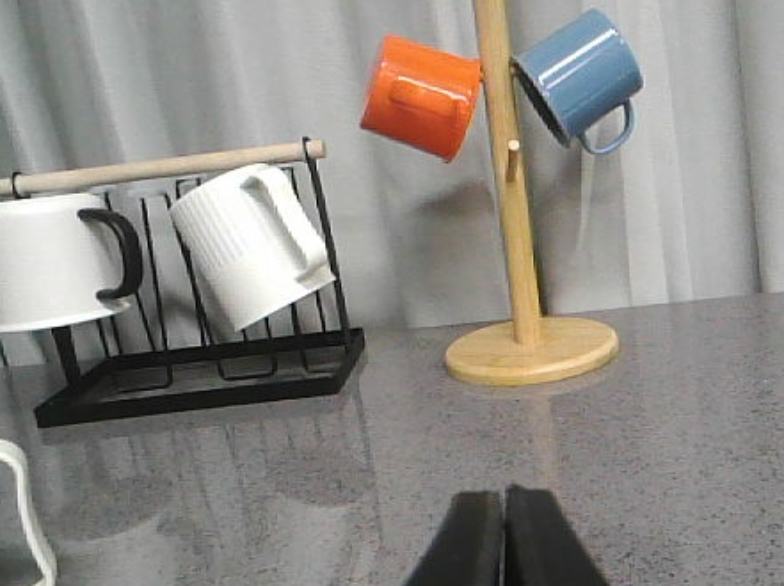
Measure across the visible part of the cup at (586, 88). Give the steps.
Real size ≈ 7.3 cm
Endpoints: (542, 117), (634, 59)
Size in the image = √((634 - 542)² + (117 - 59)²) = 109 px
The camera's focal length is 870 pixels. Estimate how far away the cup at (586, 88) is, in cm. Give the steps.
Distance from the camera = focal length × real size / size in the image = 870 × 7.3 / 109 = 58.3 cm
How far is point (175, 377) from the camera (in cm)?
70.5
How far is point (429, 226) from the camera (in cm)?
77.6
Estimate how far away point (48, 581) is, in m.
0.381
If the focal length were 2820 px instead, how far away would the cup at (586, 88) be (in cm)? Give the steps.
Distance from the camera = focal length × real size / size in the image = 2820 × 7.3 / 109 = 188.9 cm
